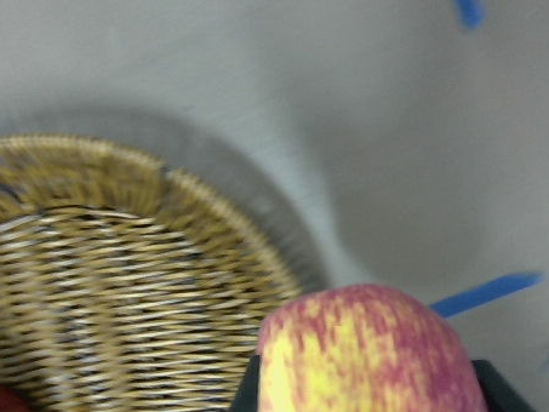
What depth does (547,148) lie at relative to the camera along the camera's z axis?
0.848 feet

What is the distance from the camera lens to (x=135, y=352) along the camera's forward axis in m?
0.288

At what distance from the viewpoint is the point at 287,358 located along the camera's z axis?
0.418ft

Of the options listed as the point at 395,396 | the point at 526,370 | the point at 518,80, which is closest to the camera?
the point at 395,396

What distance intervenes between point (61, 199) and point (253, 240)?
0.097m

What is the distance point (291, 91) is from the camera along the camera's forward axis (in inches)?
10.65

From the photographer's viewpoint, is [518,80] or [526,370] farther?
[526,370]

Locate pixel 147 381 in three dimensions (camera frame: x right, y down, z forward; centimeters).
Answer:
(-6.4, 8.8, 28.9)

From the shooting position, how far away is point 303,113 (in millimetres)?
271

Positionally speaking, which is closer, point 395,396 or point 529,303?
point 395,396

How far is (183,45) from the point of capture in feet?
0.897

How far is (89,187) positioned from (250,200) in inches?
2.97

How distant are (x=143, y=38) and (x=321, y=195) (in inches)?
4.52

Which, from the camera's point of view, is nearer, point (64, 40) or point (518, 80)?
point (518, 80)

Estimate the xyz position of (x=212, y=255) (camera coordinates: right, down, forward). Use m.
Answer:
(-0.029, 0.023, 0.270)

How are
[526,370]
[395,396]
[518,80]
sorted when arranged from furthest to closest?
1. [526,370]
2. [518,80]
3. [395,396]

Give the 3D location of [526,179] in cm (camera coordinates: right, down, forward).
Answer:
(12.2, -1.3, 26.2)

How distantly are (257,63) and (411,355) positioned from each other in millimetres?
184

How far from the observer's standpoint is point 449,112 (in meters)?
0.262

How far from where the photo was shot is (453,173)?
26.6cm

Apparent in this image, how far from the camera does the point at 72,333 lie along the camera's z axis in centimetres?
29.3

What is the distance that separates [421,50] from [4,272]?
23.4 cm
